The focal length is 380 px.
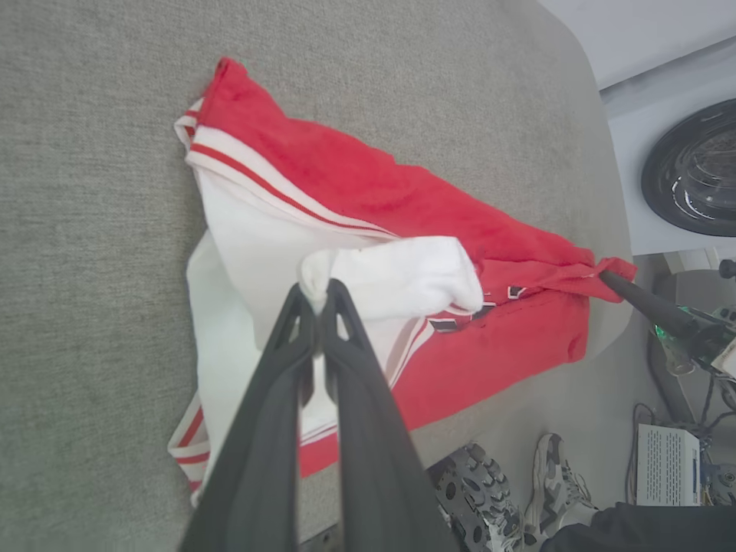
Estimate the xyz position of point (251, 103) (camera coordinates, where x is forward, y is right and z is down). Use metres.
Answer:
(0.165, -0.053, -0.079)

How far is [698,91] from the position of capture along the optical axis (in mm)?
1130

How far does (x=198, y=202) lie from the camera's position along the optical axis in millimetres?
164

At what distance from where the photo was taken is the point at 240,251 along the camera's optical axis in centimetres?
15.3

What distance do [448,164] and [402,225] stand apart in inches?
3.34

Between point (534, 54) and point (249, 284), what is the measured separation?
1.414 feet

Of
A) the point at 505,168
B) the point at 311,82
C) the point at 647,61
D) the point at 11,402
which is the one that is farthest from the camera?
the point at 647,61

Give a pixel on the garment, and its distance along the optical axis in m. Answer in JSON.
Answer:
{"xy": [384, 192], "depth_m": 0.217}

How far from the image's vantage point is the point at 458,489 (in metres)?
0.62

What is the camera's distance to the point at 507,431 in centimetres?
107.8

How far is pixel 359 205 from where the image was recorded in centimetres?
20.4

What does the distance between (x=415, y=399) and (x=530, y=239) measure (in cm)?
17.3

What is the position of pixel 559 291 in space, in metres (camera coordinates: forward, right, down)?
(0.370, 0.181, 0.014)

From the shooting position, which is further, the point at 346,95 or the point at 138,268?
the point at 346,95

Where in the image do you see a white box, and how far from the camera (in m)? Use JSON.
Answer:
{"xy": [666, 464], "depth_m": 1.676}

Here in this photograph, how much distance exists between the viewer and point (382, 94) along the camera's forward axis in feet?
0.81

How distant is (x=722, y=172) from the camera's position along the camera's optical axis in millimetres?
1198

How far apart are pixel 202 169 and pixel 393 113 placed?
0.15 metres

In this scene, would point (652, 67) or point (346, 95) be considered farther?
point (652, 67)
